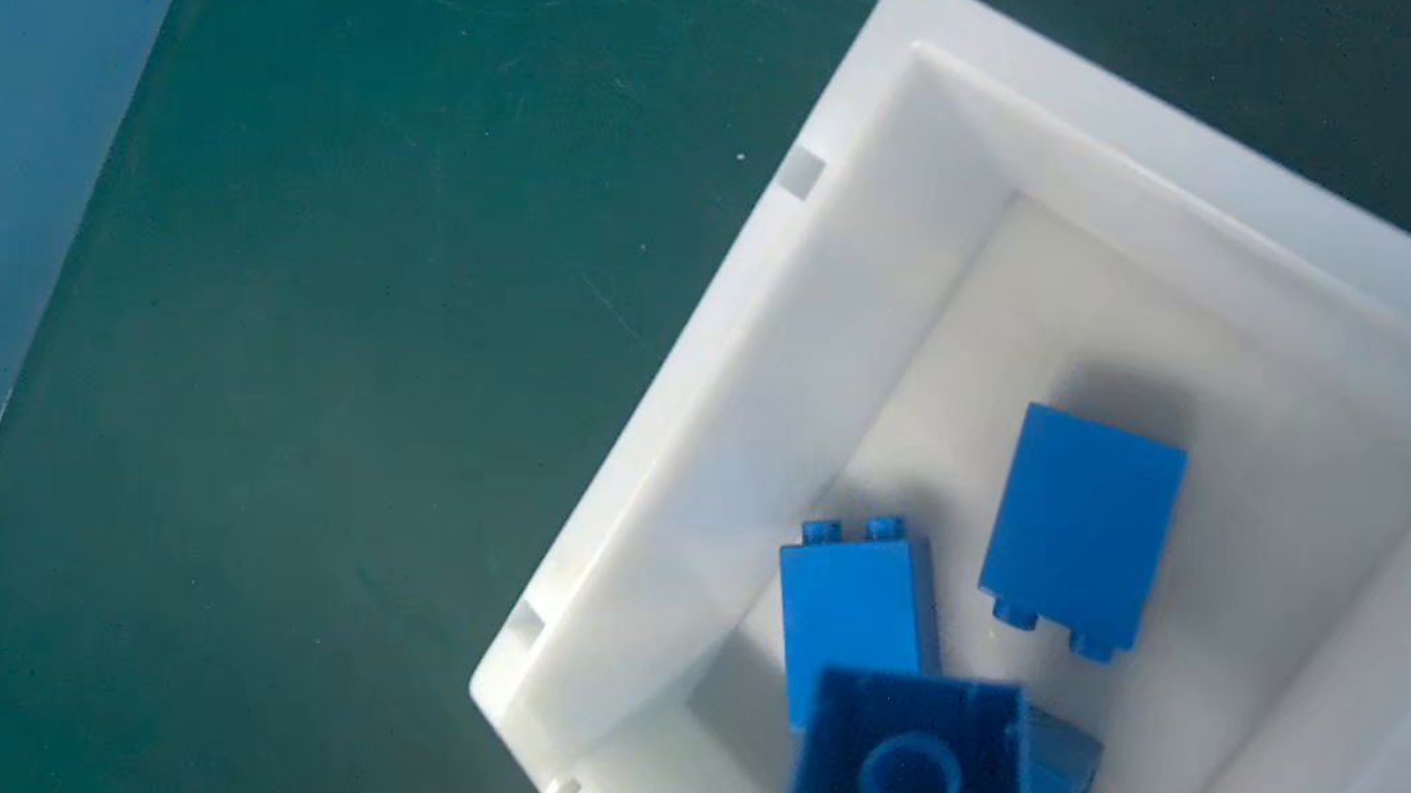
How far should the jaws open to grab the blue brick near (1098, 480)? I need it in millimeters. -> ~32 mm
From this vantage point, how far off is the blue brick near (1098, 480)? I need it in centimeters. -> ~18.4 cm
